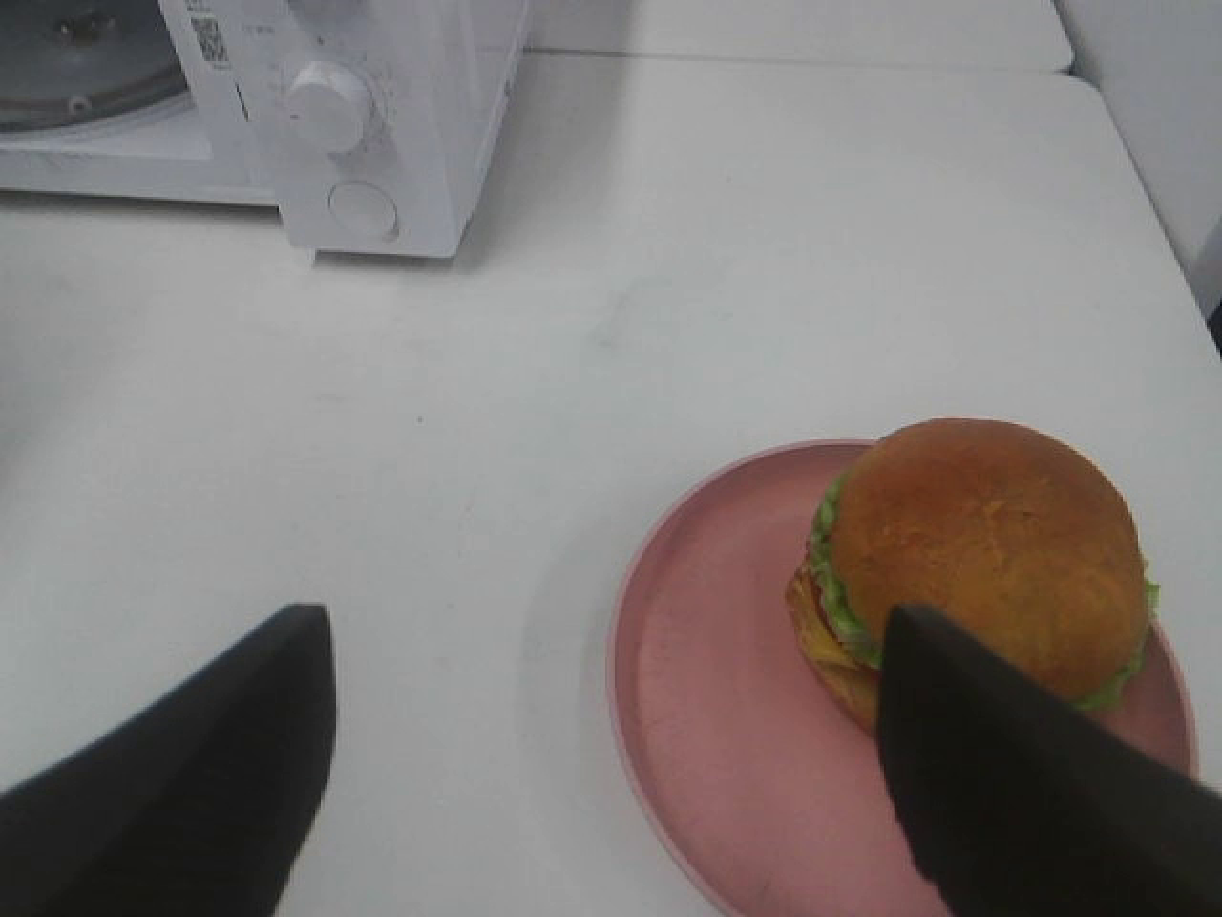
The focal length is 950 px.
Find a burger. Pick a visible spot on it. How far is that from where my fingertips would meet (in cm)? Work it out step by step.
Where the fingertips would meet: pixel (612, 669), depth ≈ 12.0 cm
Burger: pixel (974, 545), depth ≈ 28.4 cm
Ahead = object depth - fingertip depth = 28.4 - 12.0 = 16.4 cm
Right of the fingertips ≈ 10.8 cm
Down from the fingertips ≈ 0.5 cm
Straight-line distance = √(ahead² + right² + down²) = √(16.4² + 10.8² + 0.5²) = 19.6 cm
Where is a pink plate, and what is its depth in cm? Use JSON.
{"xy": [707, 688], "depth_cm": 36.7}
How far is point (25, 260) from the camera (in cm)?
54.5
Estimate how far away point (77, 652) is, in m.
0.388
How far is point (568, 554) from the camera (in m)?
0.416
